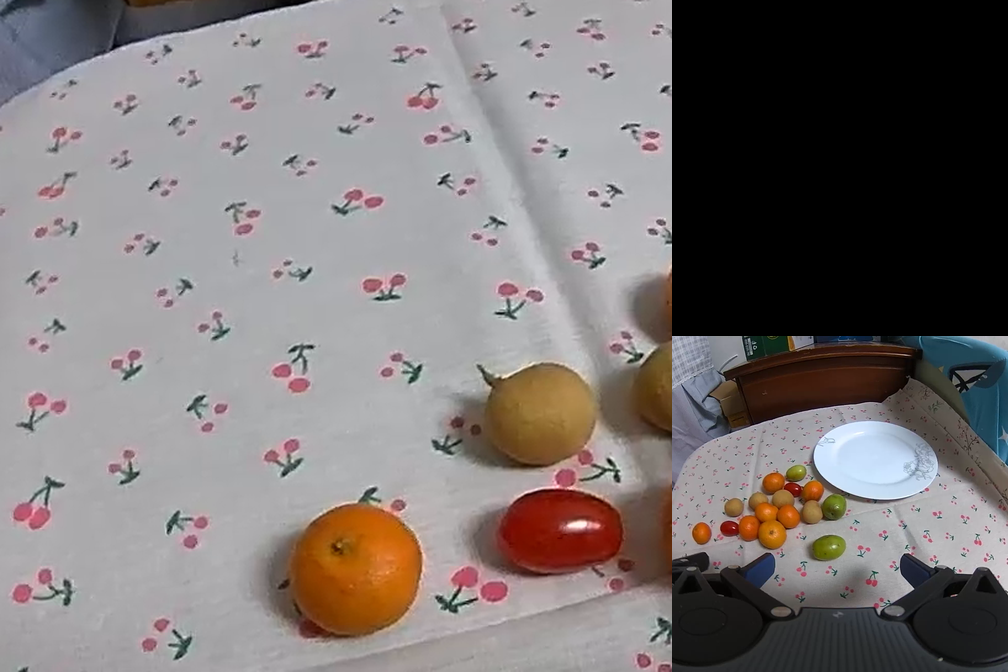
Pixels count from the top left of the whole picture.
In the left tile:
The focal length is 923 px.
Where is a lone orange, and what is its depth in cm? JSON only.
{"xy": [356, 566], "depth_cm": 21.5}
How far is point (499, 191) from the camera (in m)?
0.314
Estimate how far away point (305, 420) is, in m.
0.269
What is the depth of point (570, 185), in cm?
31.2
